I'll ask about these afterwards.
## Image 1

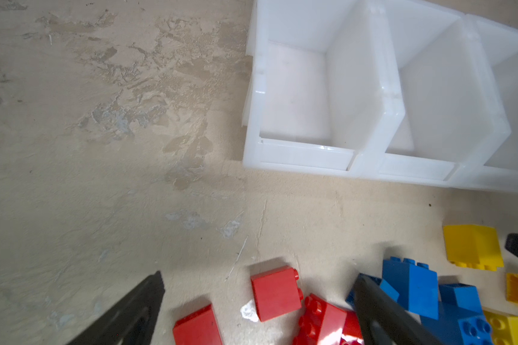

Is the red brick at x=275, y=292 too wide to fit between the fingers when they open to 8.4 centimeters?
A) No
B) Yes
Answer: A
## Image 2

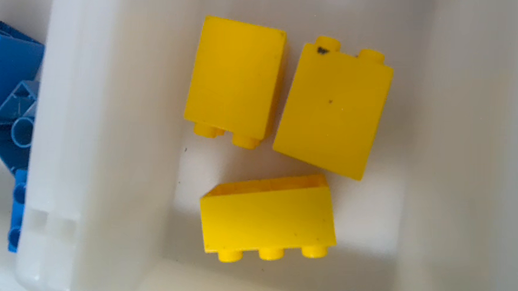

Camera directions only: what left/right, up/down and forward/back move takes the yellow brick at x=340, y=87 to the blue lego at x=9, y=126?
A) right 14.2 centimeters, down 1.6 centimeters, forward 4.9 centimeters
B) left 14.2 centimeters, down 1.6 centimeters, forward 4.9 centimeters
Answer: B
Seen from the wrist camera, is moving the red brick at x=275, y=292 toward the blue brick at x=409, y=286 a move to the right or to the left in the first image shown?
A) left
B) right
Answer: B
